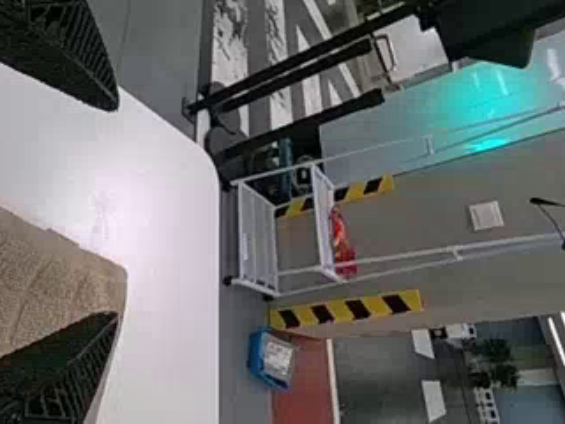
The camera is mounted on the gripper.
**Question:** Need to know the nearer one: the towel seen at 30,283 or point 405,274.
**Answer:** The towel seen at 30,283

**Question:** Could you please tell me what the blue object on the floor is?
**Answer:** A blue bin

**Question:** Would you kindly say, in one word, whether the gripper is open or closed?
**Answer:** Open

**Question:** I'm wondering how far point 253,69 is from point 7,101. Report lengths in m.
**Answer:** 2.70 metres

**Question:** delta depth point 258,46 vs point 7,101, in m?
**Answer:** 2.73 metres

**Question:** What's the distance between the towel seen at 30,283 and point 258,46, in m?
**Answer:** 3.06 metres

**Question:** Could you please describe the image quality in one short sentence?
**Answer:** The image is somewhat blurry and low in detail, with a bright glare on the white surface.

